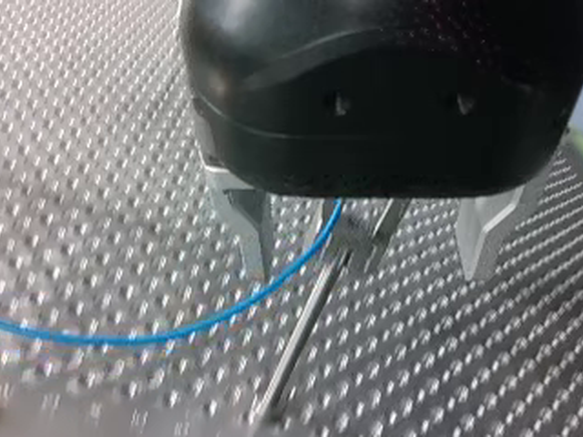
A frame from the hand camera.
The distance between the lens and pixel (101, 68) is 52cm.
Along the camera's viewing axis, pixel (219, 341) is 31cm out.
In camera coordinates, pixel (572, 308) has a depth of 45cm.
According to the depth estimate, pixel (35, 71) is 47cm from the camera.
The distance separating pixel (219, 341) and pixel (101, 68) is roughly 31cm.
